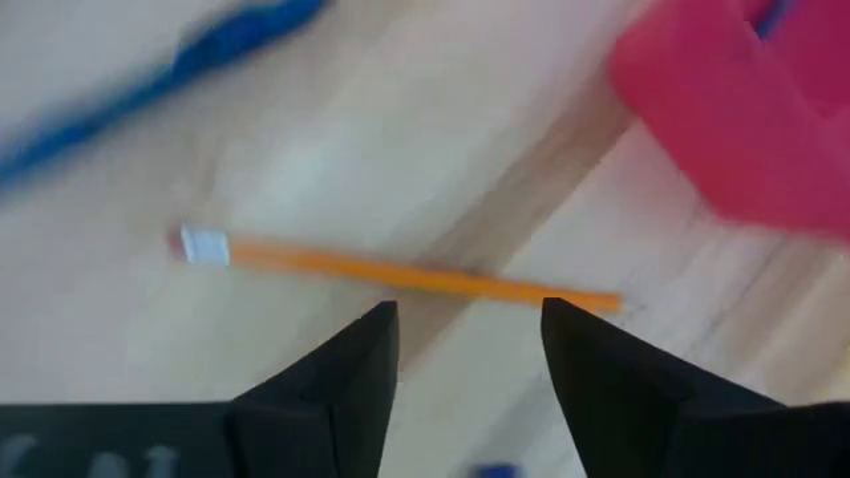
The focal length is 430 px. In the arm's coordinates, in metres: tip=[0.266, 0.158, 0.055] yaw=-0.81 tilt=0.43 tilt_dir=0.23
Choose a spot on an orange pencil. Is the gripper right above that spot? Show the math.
Orange pencil: at (400, 274)
Going straight down, the gripper lands at: (419, 295)
Error right in the image ~ -0.008 m
Error up in the image ~ 0.009 m
Image right, in the arm's axes = (cos(yaw), sin(yaw)) = (cos(-0.81), sin(-0.81)) = (0.689, -0.724)
Image up, in the arm's axes = (-sin(yaw), cos(yaw)) = (0.724, 0.689)
Move = error right * image right + error up * image up = -0.008 * (0.689, -0.724) + 0.009 * (0.724, 0.689) = (0.001, 0.012) m
New position = tip + move = (0.266, 0.158) + (0.001, 0.012) = (0.267, 0.170) m
Length of the move = sqrt(0.001**2 + 0.012**2) = 0.012 m
Lined up (within 0.02 m)? 0.012 < 0.02, so yes
